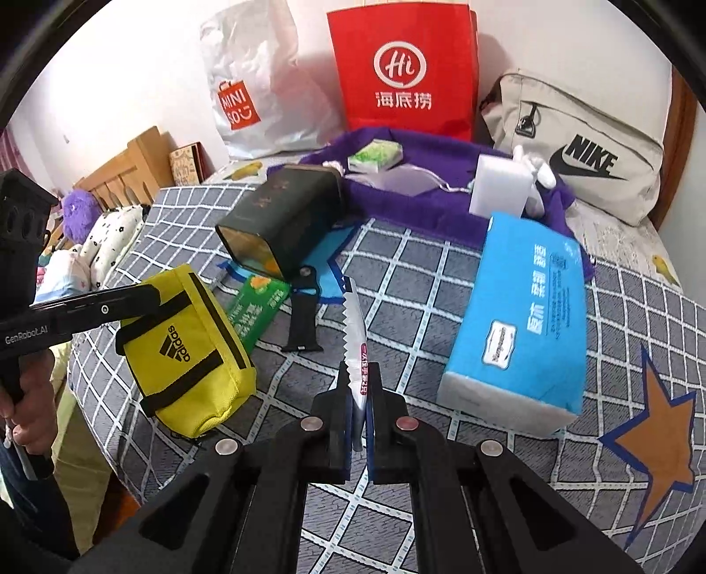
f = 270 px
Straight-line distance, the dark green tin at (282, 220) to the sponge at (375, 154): 203 mm.
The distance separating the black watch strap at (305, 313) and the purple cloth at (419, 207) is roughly 149 mm.
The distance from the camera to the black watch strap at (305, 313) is 227 mm.
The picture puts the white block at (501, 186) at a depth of 205 mm.
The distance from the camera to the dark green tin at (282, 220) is 222 mm.
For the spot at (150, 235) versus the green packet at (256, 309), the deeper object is the spot at (150, 235).
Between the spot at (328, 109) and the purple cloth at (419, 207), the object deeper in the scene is the spot at (328, 109).
